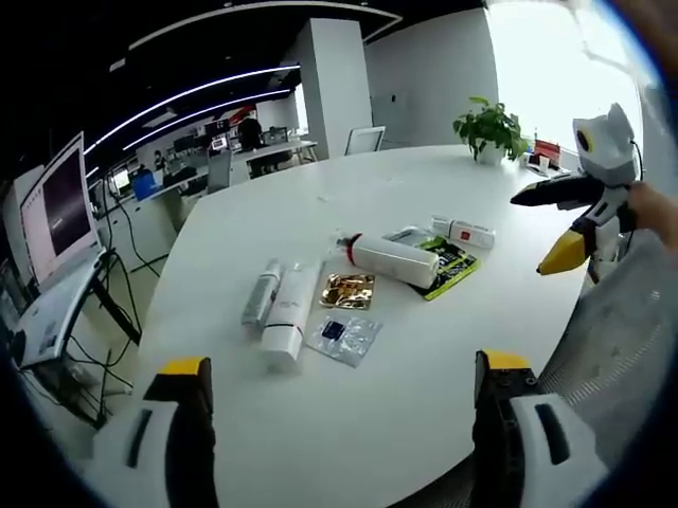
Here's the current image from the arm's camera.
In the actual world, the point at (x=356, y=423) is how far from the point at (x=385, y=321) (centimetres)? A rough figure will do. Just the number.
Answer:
12
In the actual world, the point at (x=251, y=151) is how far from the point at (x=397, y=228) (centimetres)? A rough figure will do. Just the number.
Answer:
292
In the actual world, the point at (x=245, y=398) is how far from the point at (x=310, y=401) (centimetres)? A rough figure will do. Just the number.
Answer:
7
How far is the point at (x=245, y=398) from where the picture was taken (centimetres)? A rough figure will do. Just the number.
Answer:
18
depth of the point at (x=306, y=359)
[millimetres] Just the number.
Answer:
215
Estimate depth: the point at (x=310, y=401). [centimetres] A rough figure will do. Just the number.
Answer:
17
